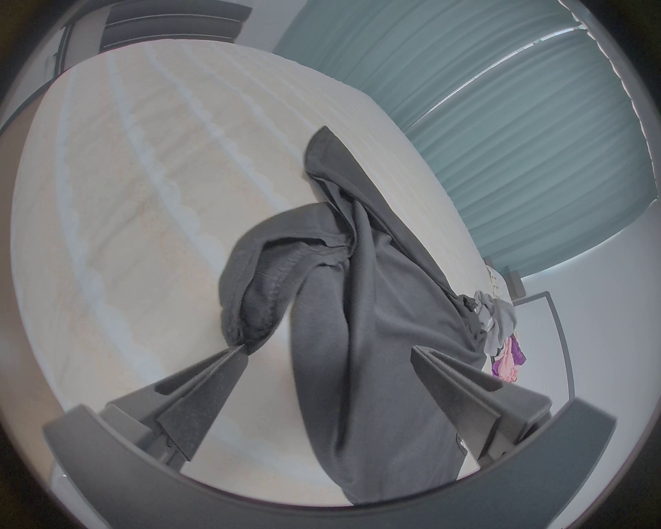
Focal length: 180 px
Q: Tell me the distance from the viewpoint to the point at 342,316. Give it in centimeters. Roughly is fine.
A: Approx. 13 cm
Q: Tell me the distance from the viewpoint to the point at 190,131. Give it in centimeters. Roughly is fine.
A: Approx. 12 cm
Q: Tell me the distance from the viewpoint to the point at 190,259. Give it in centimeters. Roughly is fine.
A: Approx. 10 cm
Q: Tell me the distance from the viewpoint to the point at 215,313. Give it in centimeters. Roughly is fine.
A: Approx. 10 cm
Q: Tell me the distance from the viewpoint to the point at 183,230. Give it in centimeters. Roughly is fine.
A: Approx. 10 cm
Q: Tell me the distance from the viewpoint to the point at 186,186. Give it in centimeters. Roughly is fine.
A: Approx. 11 cm
